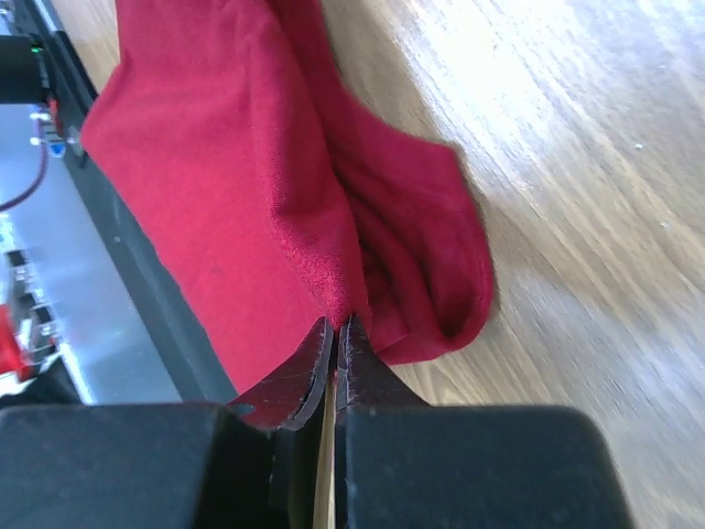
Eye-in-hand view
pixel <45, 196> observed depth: 589 mm.
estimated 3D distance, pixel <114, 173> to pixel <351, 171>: 203 mm.
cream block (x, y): Not in frame.
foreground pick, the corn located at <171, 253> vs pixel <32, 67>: Can't see any corn.
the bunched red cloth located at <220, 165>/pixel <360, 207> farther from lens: The bunched red cloth located at <220, 165>.
